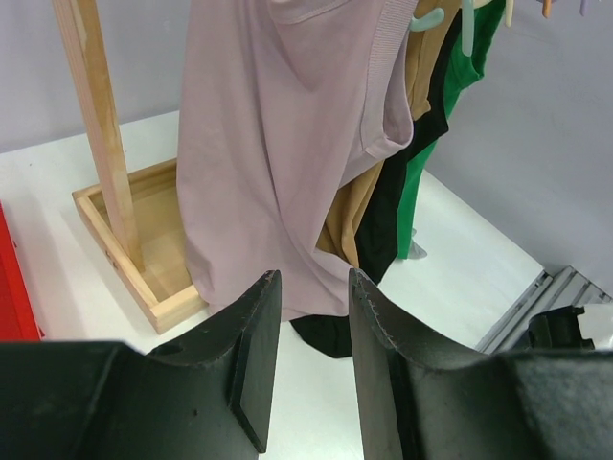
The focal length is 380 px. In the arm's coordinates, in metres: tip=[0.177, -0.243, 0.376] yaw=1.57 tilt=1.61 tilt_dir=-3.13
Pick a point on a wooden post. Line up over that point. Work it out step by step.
Wooden post: pixel (78, 14)
Going straight down, the gripper lands: below the picture
Gap right in the picture ≈ -0.171 m
Gap up in the picture ≈ 0.200 m
Picture right, in the arm's axes = (cos(yaw), sin(yaw)) = (cos(1.57), sin(1.57)) = (0.001, 1.000)
Picture up, in the arm's axes = (-sin(yaw), cos(yaw)) = (-1.000, 0.001)
Move = gap right × picture right + gap up × picture up = -0.171 × (0.001, 1.000) + 0.200 × (-1.000, 0.001) = (-0.200, -0.171) m
Goal = tip + move = (0.177, -0.243) + (-0.200, -0.171) = (-0.023, -0.414) m
Distance to move = √((-0.200)² + (-0.171)²) = 0.263 m
Already lined up (within 0.02 m)? 0.263 ≥ 0.02, so no
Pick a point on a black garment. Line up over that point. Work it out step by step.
Black garment: pixel (327, 334)
Going straight down, the gripper lands: below the picture
Gap right in the picture ≈ 0.097 m
Gap up in the picture ≈ 0.158 m
Picture right, in the arm's axes = (cos(yaw), sin(yaw)) = (cos(1.57), sin(1.57)) = (0.001, 1.000)
Picture up, in the arm's axes = (-sin(yaw), cos(yaw)) = (-1.000, 0.001)
Move = gap right × picture right + gap up × picture up = 0.097 × (0.001, 1.000) + 0.158 × (-1.000, 0.001) = (-0.158, 0.097) m
Goal = tip + move = (0.177, -0.243) + (-0.158, 0.097) = (0.019, -0.146) m
Distance to move = √((-0.158)² + 0.097²) = 0.185 m
Already lined up (within 0.02 m)? 0.185 ≥ 0.02, so no
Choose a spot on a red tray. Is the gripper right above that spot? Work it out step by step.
Red tray: pixel (22, 326)
Going straight down, the gripper lands: below the picture
Gap right in the picture ≈ -0.243 m
Gap up in the picture ≈ 0.093 m
Picture right, in the arm's axes = (cos(yaw), sin(yaw)) = (cos(1.57), sin(1.57)) = (0.001, 1.000)
Picture up, in the arm's axes = (-sin(yaw), cos(yaw)) = (-1.000, 0.001)
Move = gap right × picture right + gap up × picture up = -0.243 × (0.001, 1.000) + 0.093 × (-1.000, 0.001) = (-0.093, -0.243) m
Goal = tip + move = (0.177, -0.243) + (-0.093, -0.243) = (0.084, -0.486) m
Distance to move = √((-0.093)² + (-0.243)²) = 0.260 m
Lined up (within 0.02 m)? 0.260 ≥ 0.02, so no
